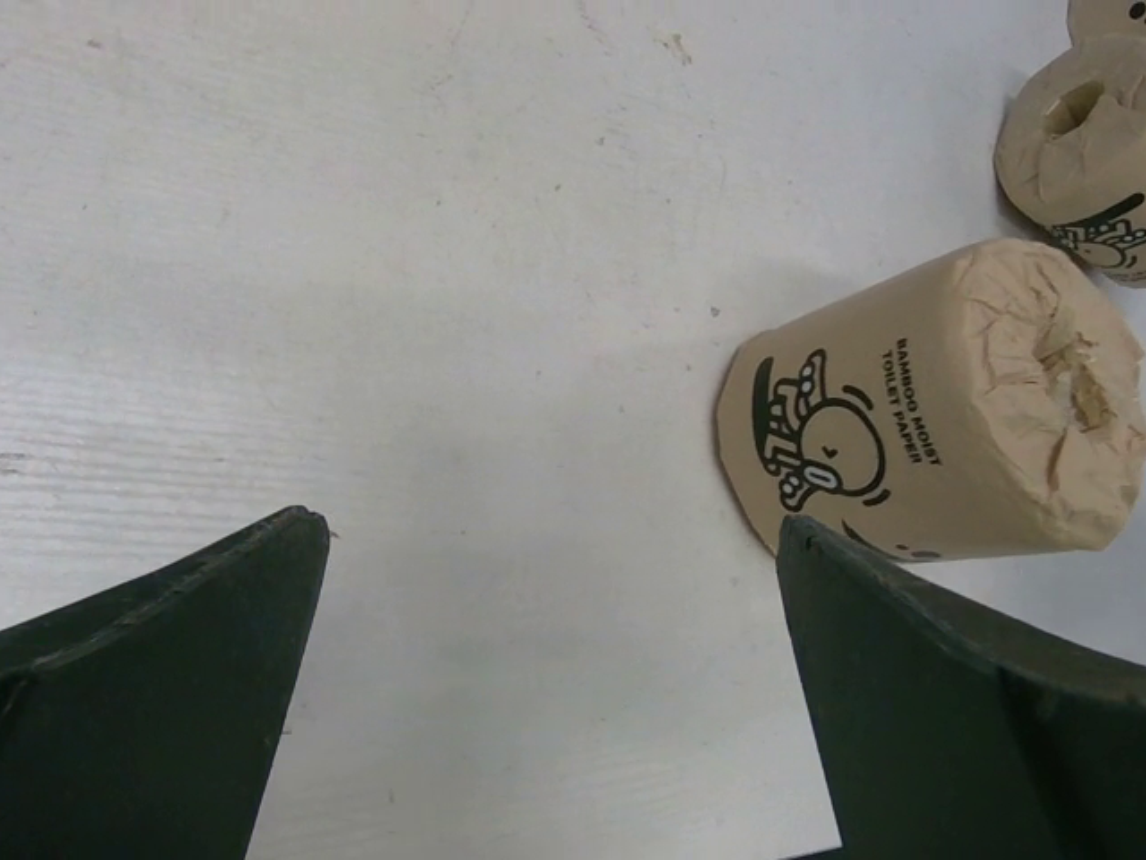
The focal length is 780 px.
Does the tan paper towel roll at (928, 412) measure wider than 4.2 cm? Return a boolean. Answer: True
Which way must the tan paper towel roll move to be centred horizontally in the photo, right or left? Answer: left
